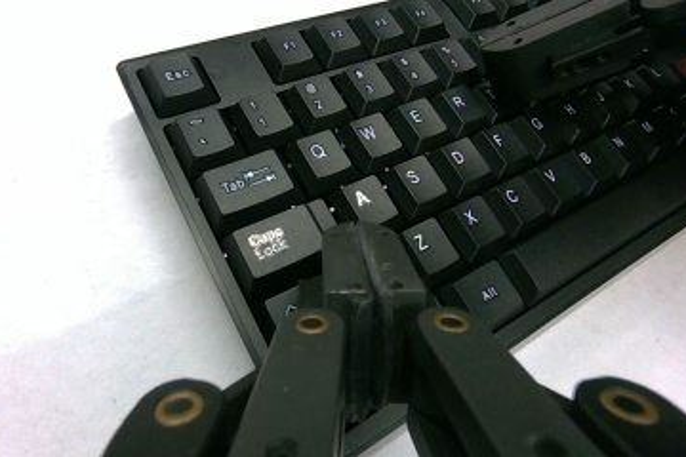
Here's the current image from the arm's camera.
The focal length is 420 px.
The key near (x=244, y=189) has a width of 2.4 centimeters.
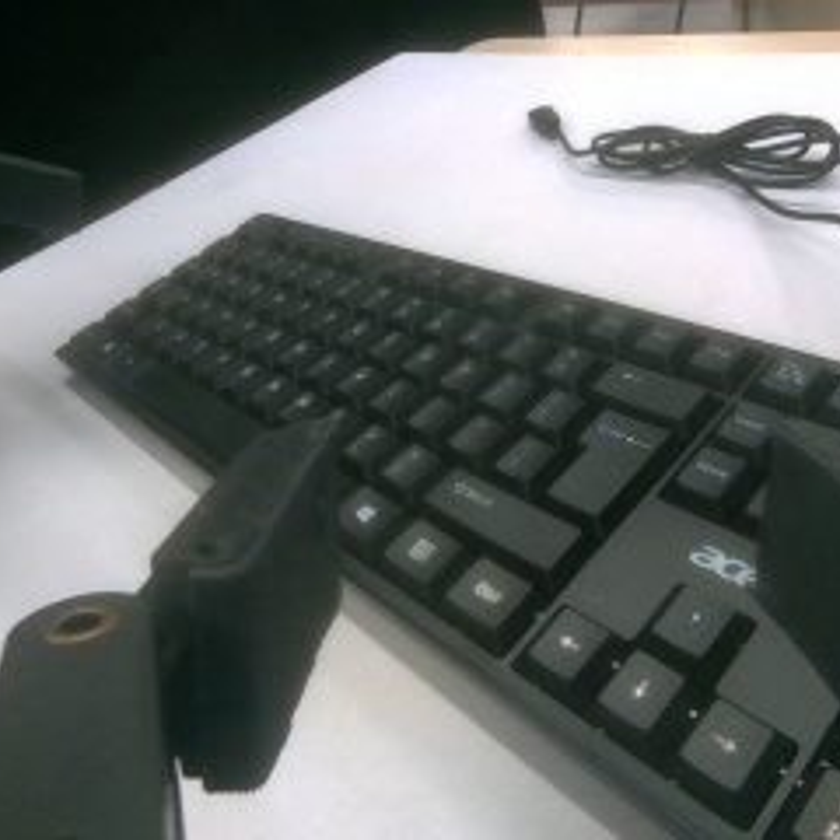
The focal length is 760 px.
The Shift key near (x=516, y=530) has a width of 1.5 centimeters.
